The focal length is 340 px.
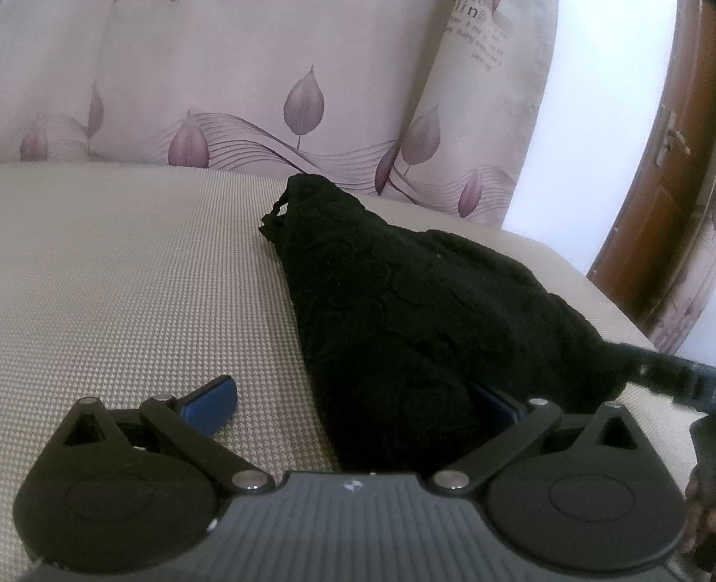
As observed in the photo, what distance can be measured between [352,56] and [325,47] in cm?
3.6

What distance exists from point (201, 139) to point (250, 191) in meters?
0.11

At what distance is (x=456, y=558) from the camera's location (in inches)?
1.57

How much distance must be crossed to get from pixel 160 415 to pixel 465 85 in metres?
0.47

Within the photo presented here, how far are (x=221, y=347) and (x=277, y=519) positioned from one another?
0.14 meters

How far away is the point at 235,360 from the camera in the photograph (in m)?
0.17

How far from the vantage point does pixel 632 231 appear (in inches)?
27.98

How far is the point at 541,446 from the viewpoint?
75mm

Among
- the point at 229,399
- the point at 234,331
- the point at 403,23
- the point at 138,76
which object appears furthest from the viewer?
the point at 403,23

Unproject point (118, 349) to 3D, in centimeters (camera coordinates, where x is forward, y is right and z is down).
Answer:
(15.0, -12.8, 3.1)

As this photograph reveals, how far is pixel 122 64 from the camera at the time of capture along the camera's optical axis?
0.27 m

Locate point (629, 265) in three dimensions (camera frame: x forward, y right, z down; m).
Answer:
(0.783, 0.806, -0.081)

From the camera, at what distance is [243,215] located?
1.037 ft

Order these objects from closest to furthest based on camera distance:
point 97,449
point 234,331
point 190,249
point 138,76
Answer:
point 97,449 < point 234,331 < point 190,249 < point 138,76

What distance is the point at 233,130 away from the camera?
383mm

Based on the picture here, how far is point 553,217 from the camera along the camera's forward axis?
2.032 feet

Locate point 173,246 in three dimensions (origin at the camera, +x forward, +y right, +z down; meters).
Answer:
(0.242, -0.146, -0.036)

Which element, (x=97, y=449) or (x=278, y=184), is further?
(x=278, y=184)

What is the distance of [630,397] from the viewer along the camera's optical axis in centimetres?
24.8

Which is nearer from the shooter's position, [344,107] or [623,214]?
[344,107]

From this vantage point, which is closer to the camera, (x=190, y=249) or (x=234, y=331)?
(x=234, y=331)

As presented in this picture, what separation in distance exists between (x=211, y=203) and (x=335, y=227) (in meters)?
0.19

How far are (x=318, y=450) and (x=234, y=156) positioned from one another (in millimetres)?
388
